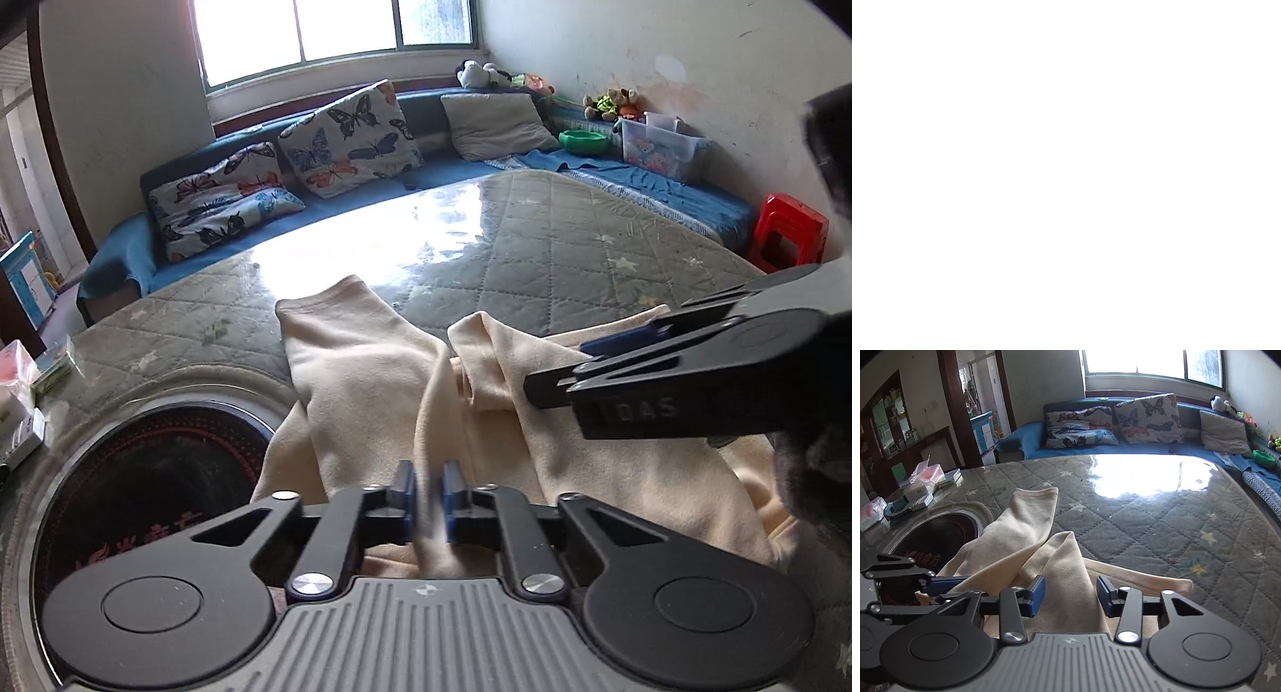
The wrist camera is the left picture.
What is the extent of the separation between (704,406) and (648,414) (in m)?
0.018

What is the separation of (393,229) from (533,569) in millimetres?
403

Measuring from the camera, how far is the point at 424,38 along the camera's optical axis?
6.969ft

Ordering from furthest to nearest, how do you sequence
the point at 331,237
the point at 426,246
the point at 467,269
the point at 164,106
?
the point at 164,106 → the point at 331,237 → the point at 426,246 → the point at 467,269

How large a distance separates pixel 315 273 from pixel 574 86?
2493 millimetres

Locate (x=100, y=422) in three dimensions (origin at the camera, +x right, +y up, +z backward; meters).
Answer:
(-0.272, -0.039, -0.243)

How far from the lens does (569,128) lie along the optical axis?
1891 millimetres

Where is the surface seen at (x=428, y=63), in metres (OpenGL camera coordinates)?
(-0.009, 2.197, -2.173)

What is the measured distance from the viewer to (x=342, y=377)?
0.697 ft

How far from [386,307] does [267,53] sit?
8.802 feet

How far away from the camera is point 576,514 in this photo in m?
0.085

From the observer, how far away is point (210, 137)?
142.2 cm

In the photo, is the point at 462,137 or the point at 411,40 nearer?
the point at 462,137

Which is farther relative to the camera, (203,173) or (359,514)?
(203,173)

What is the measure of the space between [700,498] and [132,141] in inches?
84.46

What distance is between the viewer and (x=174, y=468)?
209 millimetres

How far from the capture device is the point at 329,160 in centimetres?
155.5

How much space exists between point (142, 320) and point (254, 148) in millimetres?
1491

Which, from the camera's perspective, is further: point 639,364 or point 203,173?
point 203,173

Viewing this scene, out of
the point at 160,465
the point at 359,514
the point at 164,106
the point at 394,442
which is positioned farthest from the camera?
the point at 164,106

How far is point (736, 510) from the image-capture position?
130mm

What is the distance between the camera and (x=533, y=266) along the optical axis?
33.1cm

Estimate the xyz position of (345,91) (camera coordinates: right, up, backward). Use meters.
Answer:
(-0.508, 1.688, -1.888)
